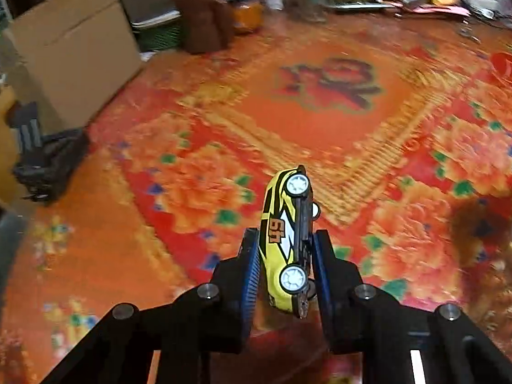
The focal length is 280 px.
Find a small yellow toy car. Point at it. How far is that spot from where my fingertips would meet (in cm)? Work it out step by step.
Where the fingertips would meet: at (284, 237), depth ≈ 13.1 cm
Small yellow toy car: at (291, 211), depth ≈ 11.4 cm
Forward = object depth − fingertip depth = 11.4 − 13.1 = -1.7 cm
Right of the fingertips ≈ 0.3 cm
Down from the fingertips ≈ -1.5 cm
Distance = √(forward² + right² + down²) = √((-1.7)² + 0.3² + (-1.5)²) = 2.3 cm
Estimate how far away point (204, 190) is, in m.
0.235
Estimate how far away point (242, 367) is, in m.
0.134
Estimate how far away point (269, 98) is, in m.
0.315
